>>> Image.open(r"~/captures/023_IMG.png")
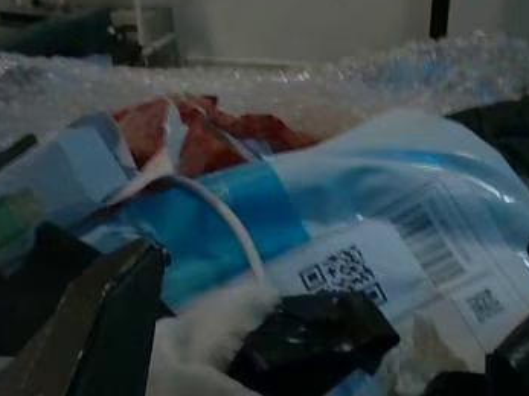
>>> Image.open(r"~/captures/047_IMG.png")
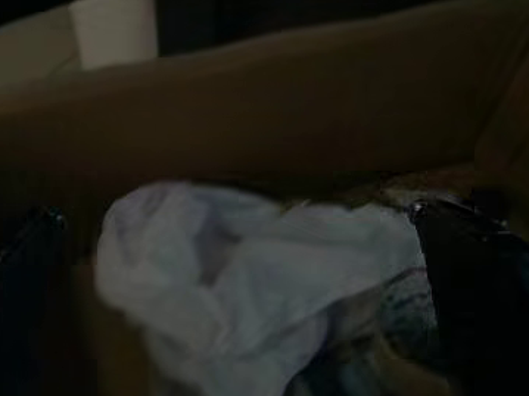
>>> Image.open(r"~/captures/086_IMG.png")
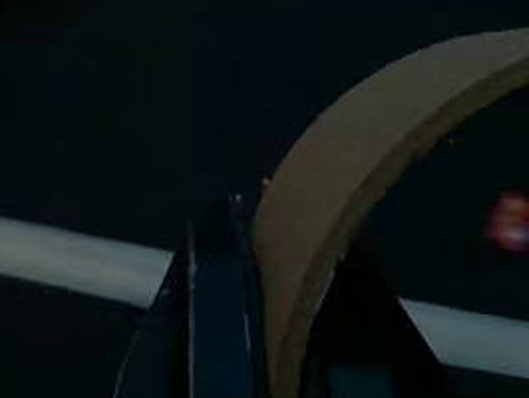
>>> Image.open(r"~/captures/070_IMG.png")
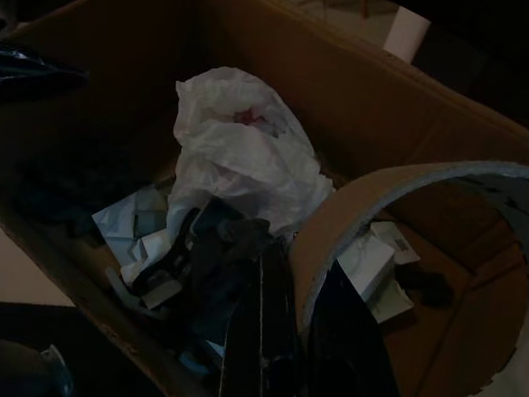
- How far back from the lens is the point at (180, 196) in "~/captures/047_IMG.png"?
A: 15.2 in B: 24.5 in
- A
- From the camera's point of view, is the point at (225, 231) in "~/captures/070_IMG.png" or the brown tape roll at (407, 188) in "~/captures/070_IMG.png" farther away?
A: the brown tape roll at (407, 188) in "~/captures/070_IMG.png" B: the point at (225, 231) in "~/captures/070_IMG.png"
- B
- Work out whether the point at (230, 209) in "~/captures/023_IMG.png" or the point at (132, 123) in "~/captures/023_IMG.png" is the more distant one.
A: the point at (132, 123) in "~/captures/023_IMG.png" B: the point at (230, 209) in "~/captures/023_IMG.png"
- A
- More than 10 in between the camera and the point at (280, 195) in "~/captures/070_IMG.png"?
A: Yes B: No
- A
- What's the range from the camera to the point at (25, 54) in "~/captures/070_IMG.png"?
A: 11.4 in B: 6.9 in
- B
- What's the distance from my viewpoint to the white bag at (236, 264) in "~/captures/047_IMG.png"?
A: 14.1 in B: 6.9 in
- A
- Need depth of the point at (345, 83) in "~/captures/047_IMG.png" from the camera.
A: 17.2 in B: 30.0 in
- A
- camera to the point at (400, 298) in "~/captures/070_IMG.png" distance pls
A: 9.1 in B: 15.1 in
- B
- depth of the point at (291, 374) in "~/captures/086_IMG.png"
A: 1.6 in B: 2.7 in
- B
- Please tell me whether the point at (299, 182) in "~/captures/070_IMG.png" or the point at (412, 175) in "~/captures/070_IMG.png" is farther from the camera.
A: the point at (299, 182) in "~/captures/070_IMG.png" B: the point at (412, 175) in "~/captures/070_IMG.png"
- A
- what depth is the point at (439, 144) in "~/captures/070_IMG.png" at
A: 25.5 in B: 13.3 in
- B
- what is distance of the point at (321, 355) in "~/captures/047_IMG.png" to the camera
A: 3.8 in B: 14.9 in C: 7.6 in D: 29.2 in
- B
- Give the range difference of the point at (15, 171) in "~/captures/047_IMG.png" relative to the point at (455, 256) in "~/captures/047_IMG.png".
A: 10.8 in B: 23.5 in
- A
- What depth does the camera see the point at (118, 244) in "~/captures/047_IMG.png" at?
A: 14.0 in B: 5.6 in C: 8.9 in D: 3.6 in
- A
